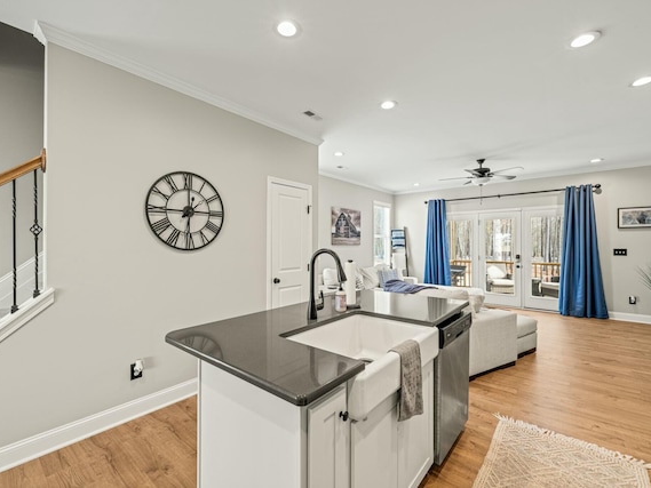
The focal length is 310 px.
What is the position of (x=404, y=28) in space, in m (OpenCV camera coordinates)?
(0.49, -1.35, 1.94)

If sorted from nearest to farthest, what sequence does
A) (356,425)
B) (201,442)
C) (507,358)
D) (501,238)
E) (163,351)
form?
(356,425) < (201,442) < (163,351) < (507,358) < (501,238)

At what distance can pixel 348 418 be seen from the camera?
3.60ft

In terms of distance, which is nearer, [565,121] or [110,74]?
[110,74]

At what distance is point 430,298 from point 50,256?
260 centimetres

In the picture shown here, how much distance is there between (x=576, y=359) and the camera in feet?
11.8

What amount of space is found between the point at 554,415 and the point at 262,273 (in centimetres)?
278

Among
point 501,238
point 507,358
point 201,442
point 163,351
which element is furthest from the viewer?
point 501,238

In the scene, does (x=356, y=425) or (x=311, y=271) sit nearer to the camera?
(x=356, y=425)

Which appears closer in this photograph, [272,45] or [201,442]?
[201,442]

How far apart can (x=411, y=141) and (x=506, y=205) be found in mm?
3540

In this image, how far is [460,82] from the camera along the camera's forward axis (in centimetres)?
261

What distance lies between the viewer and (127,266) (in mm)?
2325

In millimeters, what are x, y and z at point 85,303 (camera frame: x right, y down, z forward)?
(-1658, 410, 2121)

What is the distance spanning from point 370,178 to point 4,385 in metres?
5.76

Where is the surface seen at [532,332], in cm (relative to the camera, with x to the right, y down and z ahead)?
(252, 107, 380)

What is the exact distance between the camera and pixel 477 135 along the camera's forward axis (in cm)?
387

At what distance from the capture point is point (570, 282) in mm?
5582

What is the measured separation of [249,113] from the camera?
3094mm

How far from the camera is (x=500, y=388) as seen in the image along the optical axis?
2903 millimetres

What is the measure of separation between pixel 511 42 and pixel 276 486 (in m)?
2.79

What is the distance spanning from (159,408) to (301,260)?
1971mm

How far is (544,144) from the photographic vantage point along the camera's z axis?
13.8ft
